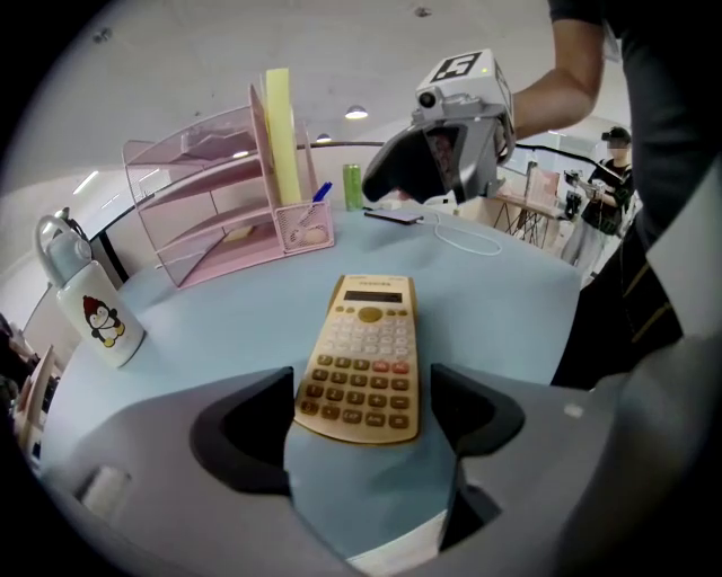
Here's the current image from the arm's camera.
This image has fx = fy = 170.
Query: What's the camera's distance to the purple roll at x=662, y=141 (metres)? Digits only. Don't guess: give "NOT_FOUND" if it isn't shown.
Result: NOT_FOUND
Query: Measure how far point x=323, y=230 and point x=309, y=207 are from each other. [metres] Digits only.
Result: 0.047
Query: I need to know: is point x=401, y=271 over 0.1 m from the camera? Yes or no?
Result: yes
Query: Locate the beige calculator and estimate the distance from the camera (metres). Don't guess: give "NOT_FOUND" if it isn't shown.
Result: x=362, y=362, 0.107 m
